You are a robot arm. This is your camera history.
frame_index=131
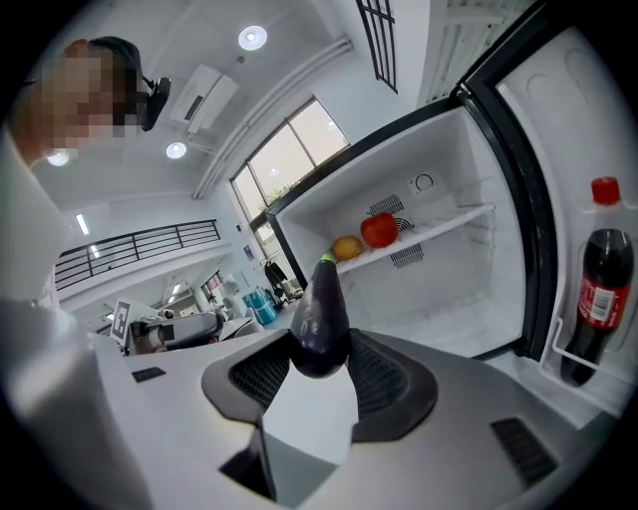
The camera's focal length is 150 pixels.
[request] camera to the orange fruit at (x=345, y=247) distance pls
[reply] 34.7 cm.
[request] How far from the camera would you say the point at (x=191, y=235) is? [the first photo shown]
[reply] 345.3 cm.
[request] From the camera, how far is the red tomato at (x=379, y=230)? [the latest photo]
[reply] 28.4 cm.
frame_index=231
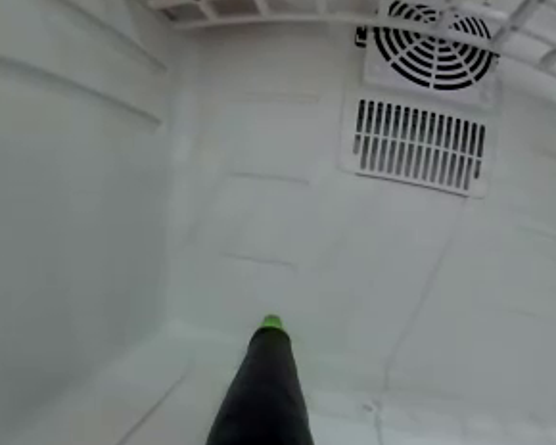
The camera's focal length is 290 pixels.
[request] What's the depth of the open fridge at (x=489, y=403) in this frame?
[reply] 16.3 cm.
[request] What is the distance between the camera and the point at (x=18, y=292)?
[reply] 9.8 cm.
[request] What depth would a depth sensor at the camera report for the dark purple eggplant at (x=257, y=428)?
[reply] 8.0 cm.
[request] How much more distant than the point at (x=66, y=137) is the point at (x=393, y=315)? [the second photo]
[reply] 5.9 cm.
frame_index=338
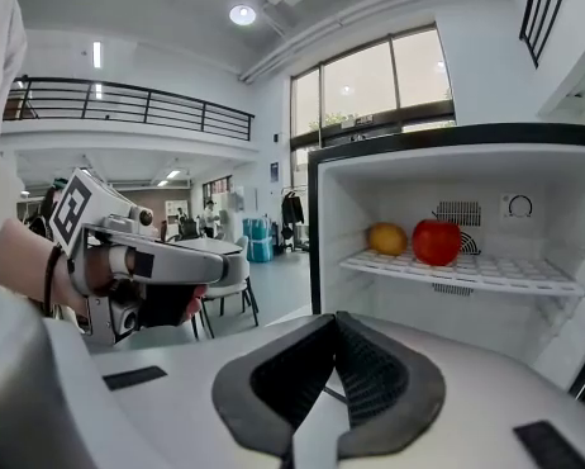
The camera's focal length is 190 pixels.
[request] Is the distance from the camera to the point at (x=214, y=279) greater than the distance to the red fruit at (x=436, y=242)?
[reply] No.
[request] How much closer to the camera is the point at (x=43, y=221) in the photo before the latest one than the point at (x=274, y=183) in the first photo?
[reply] 342.4 cm.
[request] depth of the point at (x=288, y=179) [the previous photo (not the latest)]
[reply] 19.9 cm.
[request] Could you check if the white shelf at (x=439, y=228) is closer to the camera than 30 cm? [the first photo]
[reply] Yes.
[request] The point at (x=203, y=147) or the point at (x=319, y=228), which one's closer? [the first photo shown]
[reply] The point at (x=319, y=228).
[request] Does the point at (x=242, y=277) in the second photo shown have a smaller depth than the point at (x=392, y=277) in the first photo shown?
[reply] Yes.
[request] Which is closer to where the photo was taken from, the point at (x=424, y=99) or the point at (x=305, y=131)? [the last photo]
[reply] The point at (x=424, y=99).
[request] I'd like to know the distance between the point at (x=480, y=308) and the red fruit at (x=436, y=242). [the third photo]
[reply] 22.4 cm.
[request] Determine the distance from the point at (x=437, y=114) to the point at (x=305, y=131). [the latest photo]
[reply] 263.1 cm.
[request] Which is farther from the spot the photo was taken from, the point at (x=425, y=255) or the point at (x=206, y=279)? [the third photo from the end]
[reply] The point at (x=206, y=279).
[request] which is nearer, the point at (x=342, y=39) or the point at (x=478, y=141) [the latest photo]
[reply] The point at (x=478, y=141).
